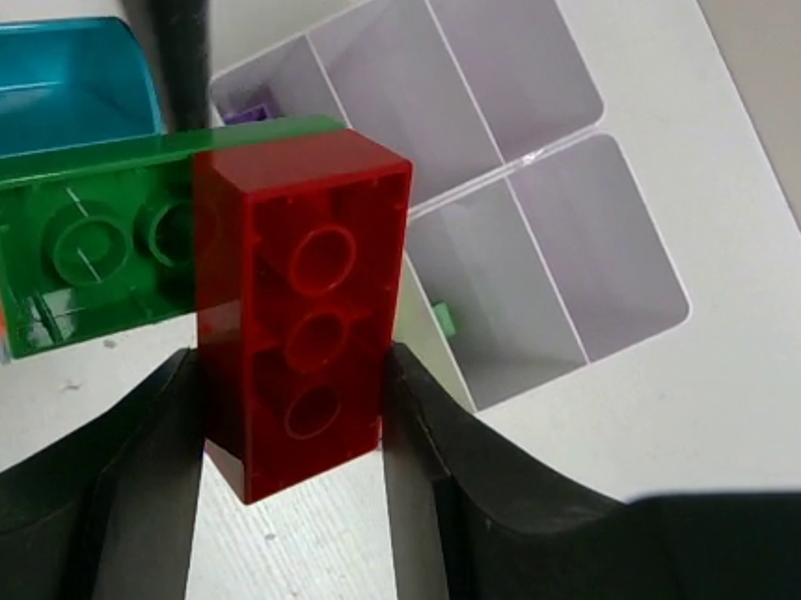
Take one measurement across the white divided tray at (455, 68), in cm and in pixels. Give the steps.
True size ≈ 19.3 cm
Edges: (361, 5), (541, 382)
Size in pixels = √((541 − 361)² + (382 − 5)²) = 418 px
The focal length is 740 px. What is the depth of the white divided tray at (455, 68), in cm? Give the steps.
Depth = focal length × true size ÷ size in pixels = 740 × 19.3 ÷ 418 = 34.2 cm
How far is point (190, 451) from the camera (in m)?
0.12
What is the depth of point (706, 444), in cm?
48.8
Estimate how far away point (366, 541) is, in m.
0.40
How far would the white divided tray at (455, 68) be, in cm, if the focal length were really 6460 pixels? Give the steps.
Depth = focal length × true size ÷ size in pixels = 6460 × 19.3 ÷ 418 = 298.3 cm
